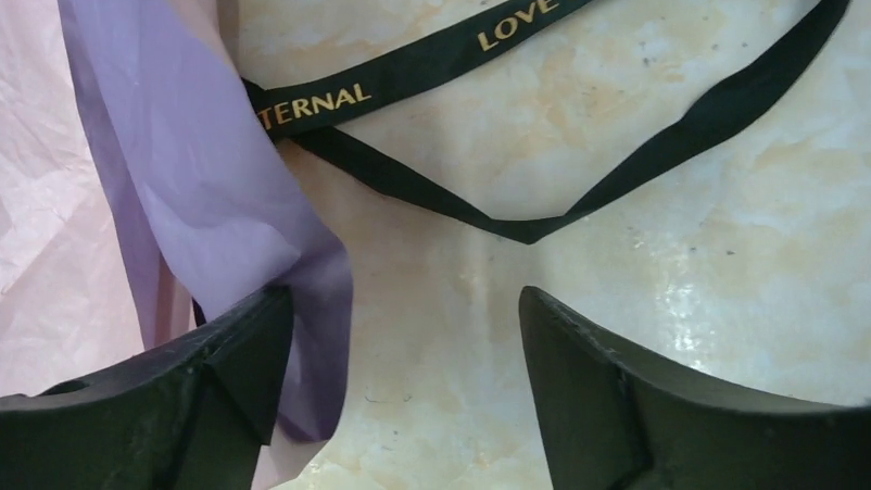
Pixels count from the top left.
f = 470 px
> To move the purple paper @ (217, 212) closer to the middle of the picture, which way would it have to go, left or right?
right
> Was the camera aimed too far right to have the purple paper @ (217, 212) centred?
yes
